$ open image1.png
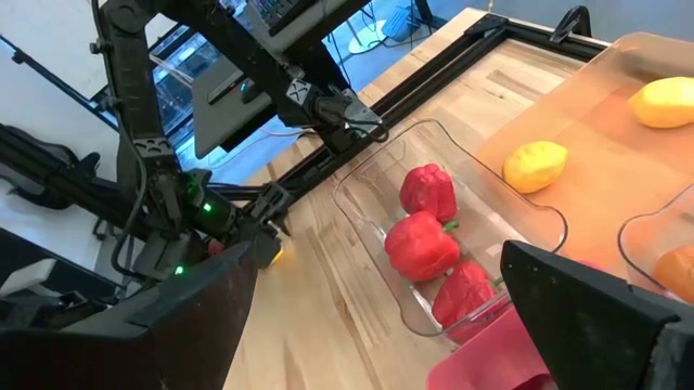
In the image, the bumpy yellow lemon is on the right.
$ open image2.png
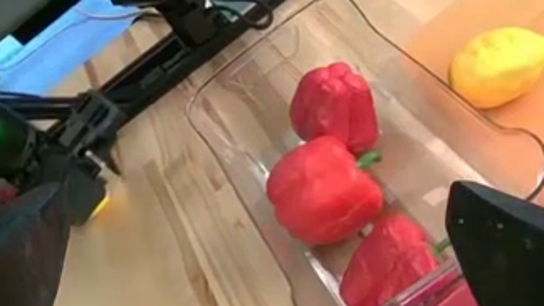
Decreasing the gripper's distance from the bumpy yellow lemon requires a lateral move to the right.
